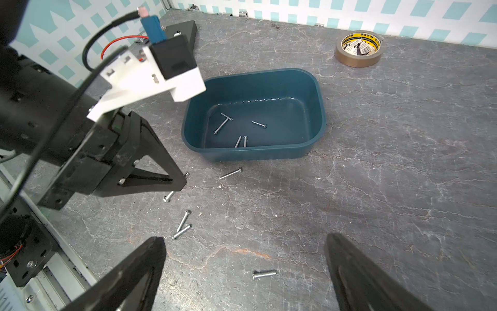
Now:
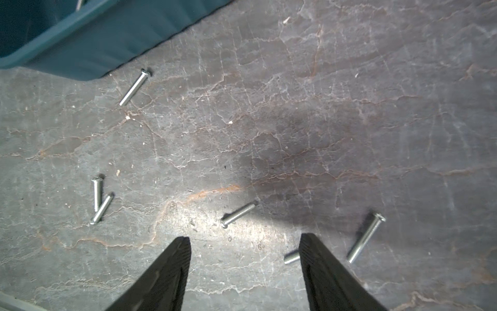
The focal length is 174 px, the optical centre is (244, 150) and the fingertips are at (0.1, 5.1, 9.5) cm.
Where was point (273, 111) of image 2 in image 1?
[301, 221]
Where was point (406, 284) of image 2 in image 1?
out of view
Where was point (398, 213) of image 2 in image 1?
out of view
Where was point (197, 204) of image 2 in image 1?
[240, 256]
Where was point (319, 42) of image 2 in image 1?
[334, 196]
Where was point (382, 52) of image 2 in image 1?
[366, 216]
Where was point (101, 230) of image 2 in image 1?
[172, 245]
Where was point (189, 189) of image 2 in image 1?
[238, 244]
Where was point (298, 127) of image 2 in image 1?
[313, 236]
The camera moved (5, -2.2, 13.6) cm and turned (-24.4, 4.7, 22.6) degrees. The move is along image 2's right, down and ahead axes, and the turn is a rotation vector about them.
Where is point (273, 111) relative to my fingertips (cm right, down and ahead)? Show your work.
Same point in image 1: (301, 221)
Lens distortion: small
With the camera's turn undone = (301, 221) rotated by (24.4, -4.7, -22.6) degrees = (290, 122)
Shift in x = 290 − 273 = 17 px
Pixels from centre = 290 − 244 = 46 px
Depth = (focal length × move right − pixels from centre × move ahead) / shift = (174 × 5 − 46 × 13.6) / 17 = (870 − 625.6) / 17 = 244.4 / 17 = 14.4 cm
Right of the camera ≈ 2.4 cm
Down from the camera ≈ -3.0 cm
Offset = (right, down, depth) − fingertips = (2.4, -3.0, 14.4) − (0.1, 5.1, 9.5) = (2.3, -8.1, 4.9) cm
Between the fingers? no
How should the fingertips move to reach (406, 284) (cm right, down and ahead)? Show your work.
Same point in image 1: out of view, so can't triangulate
Depth ≈ 13.4 cm
Right of the camera ≈ 12.5 cm
Down from the camera ≈ 9.7 cm
Offset = (right, down, depth) − fingertips = (12.5, 9.7, 13.4) − (0.1, 5.1, 9.5) = (12.4, 4.6, 3.9) cm
Between the fingers? no
